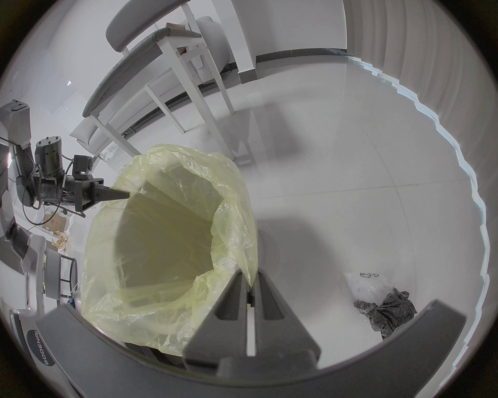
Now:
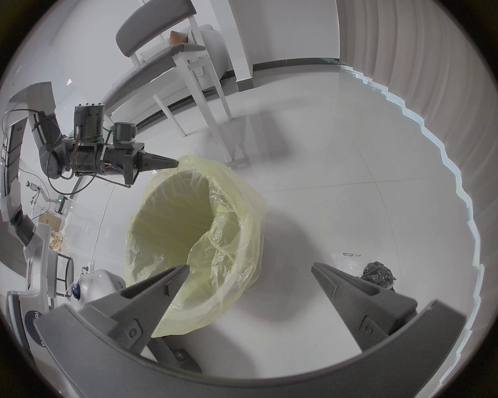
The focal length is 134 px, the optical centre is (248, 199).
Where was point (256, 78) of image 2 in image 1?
[259, 69]
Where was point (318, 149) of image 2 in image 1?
[331, 146]
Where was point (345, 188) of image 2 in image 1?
[362, 192]
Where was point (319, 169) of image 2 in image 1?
[333, 170]
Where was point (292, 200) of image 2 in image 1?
[303, 206]
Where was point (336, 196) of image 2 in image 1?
[353, 202]
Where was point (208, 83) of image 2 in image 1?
[208, 75]
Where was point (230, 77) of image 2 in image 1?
[232, 69]
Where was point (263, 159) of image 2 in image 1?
[269, 157]
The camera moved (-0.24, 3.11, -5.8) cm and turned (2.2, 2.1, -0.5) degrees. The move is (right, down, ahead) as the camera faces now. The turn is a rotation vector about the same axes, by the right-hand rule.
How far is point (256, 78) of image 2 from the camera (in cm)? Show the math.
Match in image 1: (259, 69)
Lens distortion: too large to triangulate
Depth ~ 110.6 cm
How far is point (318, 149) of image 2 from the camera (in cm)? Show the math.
Match in image 1: (331, 146)
Lens distortion: too large to triangulate
Depth ~ 47.2 cm
